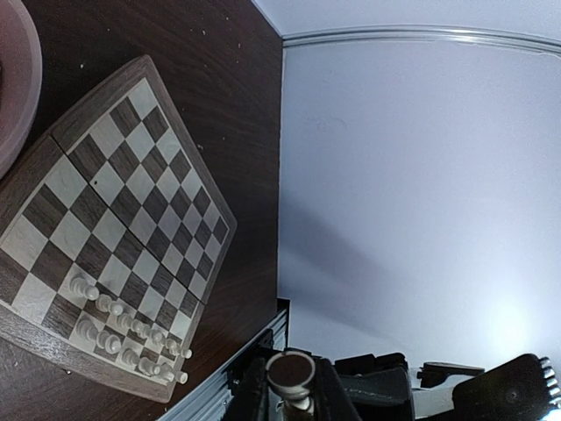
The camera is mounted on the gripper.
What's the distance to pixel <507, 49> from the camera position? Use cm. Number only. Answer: 53.7
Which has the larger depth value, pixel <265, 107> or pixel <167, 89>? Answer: pixel <265, 107>
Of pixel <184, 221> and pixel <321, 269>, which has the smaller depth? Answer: pixel <184, 221>
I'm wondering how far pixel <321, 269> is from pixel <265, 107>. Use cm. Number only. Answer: 41.0
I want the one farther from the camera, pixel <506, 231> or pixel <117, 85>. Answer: pixel <506, 231>
